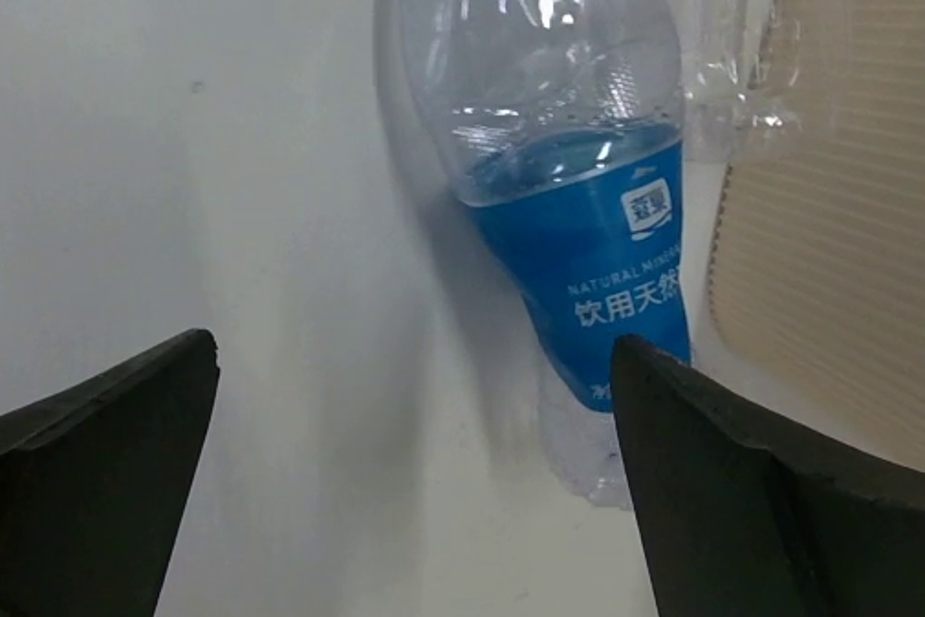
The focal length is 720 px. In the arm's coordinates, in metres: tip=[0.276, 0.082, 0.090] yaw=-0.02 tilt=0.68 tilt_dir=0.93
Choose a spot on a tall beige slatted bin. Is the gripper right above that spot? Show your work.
Tall beige slatted bin: pixel (858, 262)
Spot straight below the gripper: (308, 242)
Error right in the picture ≈ 0.159 m
Error up in the picture ≈ -0.008 m
Picture right, in the arm's axes = (cos(yaw), sin(yaw)) = (cos(-0.02), sin(-0.02)) = (1.000, -0.020)
Picture up, in the arm's axes = (-sin(yaw), cos(yaw)) = (0.020, 1.000)
Move = error right · picture right + error up · picture up = 0.159 · (1.000, -0.020) + (-0.008) · (0.020, 1.000) = (0.159, -0.011) m
Target = tip + move = (0.276, 0.082) + (0.159, -0.011) = (0.435, 0.071) m
Length of the move = √(0.159² + (-0.011)²) = 0.159 m
Lined up (within 0.02 m)? 0.159 ≥ 0.02, so no
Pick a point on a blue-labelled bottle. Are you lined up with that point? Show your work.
Blue-labelled bottle: pixel (533, 13)
Spot straight below the gripper: (308, 242)
Error right in the picture ≈ 0.073 m
Error up in the picture ≈ 0.065 m
Picture right, in the arm's axes = (cos(yaw), sin(yaw)) = (cos(-0.02), sin(-0.02)) = (1.000, -0.020)
Picture up, in the arm's axes = (-sin(yaw), cos(yaw)) = (0.020, 1.000)
Move = error right · picture right + error up · picture up = 0.073 · (1.000, -0.020) + 0.065 · (0.020, 1.000) = (0.074, 0.064) m
Target = tip + move = (0.276, 0.082) + (0.074, 0.064) = (0.350, 0.146) m
Length of the move = √(0.074² + 0.064²) = 0.098 m
Lined up (within 0.02 m)? 0.098 ≥ 0.02, so no
